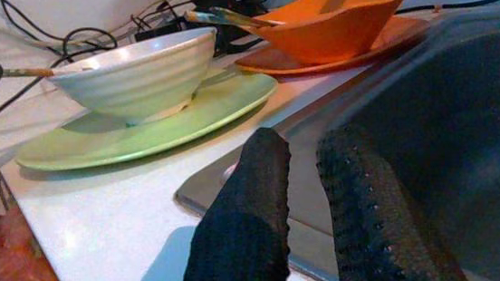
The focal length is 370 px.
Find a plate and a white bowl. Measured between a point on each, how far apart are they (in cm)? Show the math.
Plate: at (95, 140), depth ≈ 32.9 cm
White bowl: at (141, 82), depth ≈ 30.8 cm
Offset in the image plane ≈ 7.0 cm
Depth offset = 32.9 − 30.8 = 2.1 cm
Straight-line distance = √(offset in the image plane² + depth offset²) = √(7.0² + 2.1²) = 7.3 cm
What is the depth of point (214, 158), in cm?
24.8
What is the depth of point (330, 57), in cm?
37.3
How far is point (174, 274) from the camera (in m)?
0.16
